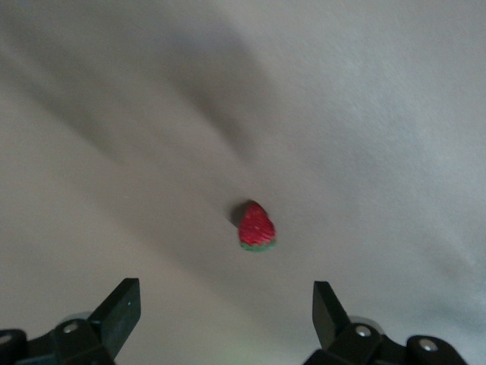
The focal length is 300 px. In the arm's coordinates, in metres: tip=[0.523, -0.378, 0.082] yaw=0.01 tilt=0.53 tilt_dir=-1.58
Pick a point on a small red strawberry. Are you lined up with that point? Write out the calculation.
Small red strawberry: pixel (257, 235)
Where the gripper would land: (232, 198)
Error right in the picture: about 0.019 m
Error up in the picture: about -0.018 m
Picture right, in the arm's axes = (cos(yaw), sin(yaw)) = (cos(0.01), sin(0.01)) = (1.000, 0.010)
Picture up, in the arm's axes = (-sin(yaw), cos(yaw)) = (-0.010, 1.000)
Move = error right * picture right + error up * picture up = 0.019 * (1.000, 0.010) + (-0.018) * (-0.010, 1.000) = (0.019, -0.018) m
Goal = tip + move = (0.523, -0.378) + (0.019, -0.018) = (0.542, -0.396) m
Distance to move = sqrt(0.019^2 + (-0.018)^2) = 0.026 m
Lined up (within 0.02 m)? 0.026 >= 0.02, so no
